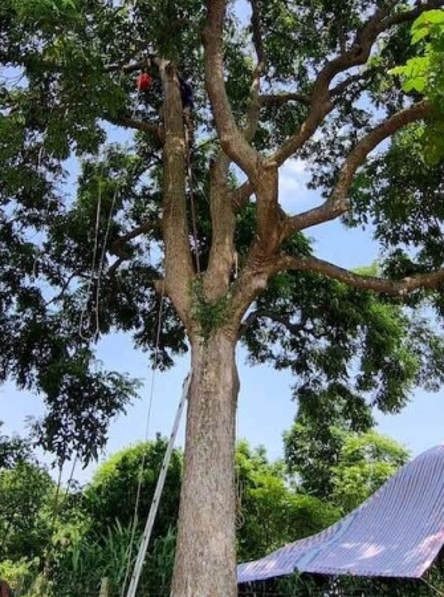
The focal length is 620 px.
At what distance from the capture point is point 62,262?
1005 centimetres

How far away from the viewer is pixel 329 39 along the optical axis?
815cm

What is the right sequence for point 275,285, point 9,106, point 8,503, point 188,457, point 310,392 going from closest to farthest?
point 188,457
point 9,106
point 275,285
point 310,392
point 8,503

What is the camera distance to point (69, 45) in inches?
239

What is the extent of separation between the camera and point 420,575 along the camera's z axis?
7414 millimetres

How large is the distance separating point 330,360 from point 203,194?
3700 mm

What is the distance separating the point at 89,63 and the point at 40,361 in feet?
18.3

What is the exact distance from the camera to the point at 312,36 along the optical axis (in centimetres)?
872

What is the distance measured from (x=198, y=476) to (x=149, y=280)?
4.34m

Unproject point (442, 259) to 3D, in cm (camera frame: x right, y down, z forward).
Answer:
(333, -62, 931)

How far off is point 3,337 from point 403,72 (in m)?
9.05

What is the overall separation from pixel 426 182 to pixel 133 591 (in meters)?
6.04

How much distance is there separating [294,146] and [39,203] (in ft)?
14.8

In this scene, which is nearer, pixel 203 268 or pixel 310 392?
pixel 203 268

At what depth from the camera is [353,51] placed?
7.42 meters

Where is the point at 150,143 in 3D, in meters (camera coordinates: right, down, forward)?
(-1.14, -2.50, 9.69)

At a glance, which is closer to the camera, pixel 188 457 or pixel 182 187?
pixel 188 457

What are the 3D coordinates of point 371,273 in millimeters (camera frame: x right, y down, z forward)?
(2876, -514, 11859)

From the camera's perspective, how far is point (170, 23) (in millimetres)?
6590

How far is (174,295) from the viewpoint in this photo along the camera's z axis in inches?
291

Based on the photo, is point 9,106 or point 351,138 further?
point 351,138

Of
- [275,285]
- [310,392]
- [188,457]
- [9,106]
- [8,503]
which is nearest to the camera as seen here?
[188,457]

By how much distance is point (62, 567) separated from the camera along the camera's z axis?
825cm
